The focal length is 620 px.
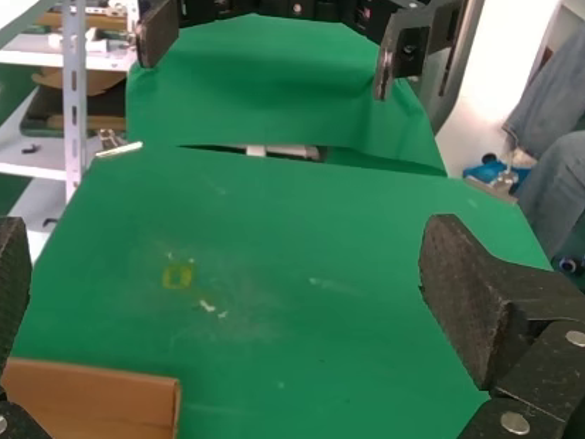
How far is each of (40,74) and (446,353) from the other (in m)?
1.776

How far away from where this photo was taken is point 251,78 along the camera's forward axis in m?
1.439

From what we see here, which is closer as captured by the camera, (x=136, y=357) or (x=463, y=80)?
(x=136, y=357)

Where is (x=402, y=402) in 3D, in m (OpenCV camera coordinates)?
(0.099, 0.170, 0.607)

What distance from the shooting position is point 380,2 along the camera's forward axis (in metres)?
0.291

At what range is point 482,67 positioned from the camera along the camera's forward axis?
6.101 feet

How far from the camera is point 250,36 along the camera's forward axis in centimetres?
149.0

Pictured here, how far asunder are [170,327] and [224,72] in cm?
91.5

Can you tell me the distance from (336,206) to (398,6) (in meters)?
0.597

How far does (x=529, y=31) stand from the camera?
177.0 cm

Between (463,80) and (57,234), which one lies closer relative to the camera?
(57,234)

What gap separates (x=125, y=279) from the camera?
2.189 ft

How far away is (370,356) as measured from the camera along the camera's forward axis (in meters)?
0.650

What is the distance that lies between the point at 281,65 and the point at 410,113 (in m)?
0.319

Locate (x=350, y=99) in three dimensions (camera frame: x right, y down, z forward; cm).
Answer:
(12.9, -28.2, 148.3)

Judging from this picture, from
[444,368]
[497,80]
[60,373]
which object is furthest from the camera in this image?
[497,80]

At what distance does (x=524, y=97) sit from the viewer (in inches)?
75.91

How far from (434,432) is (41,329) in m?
0.379

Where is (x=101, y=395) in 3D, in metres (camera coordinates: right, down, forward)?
(-0.161, 0.149, 0.503)

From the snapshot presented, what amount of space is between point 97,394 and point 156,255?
0.234 metres

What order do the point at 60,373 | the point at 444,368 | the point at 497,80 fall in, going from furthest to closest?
the point at 497,80, the point at 444,368, the point at 60,373

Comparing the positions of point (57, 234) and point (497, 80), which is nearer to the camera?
point (57, 234)

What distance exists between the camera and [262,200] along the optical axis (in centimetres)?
85.3
